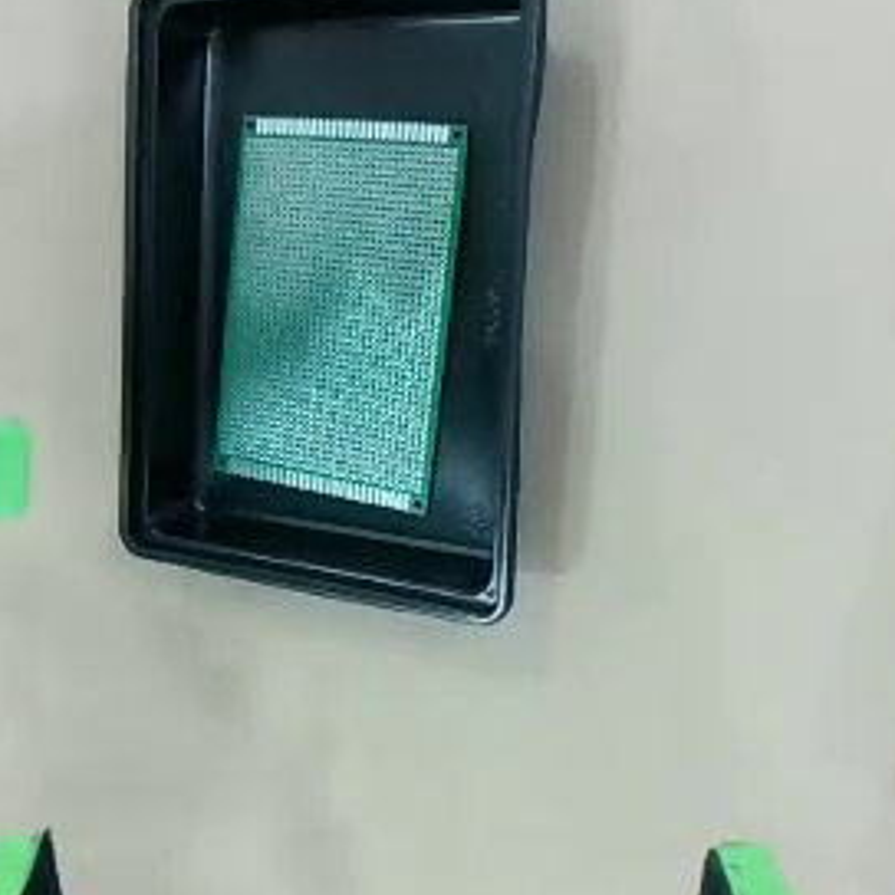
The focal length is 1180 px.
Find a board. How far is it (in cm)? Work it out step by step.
Pixel: (347, 310)
Endpoints: (318, 495), (356, 119)
Size in pixels = √((356 − 318)² + (495 − 119)²) = 378 px
Actual size ≈ 12.1 cm
Depth = focal length × actual size / size in pixels = 1180 × 12.1 / 378 = 37.8 cm
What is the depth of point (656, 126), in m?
0.31
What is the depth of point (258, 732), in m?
0.41
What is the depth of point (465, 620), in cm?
33.5
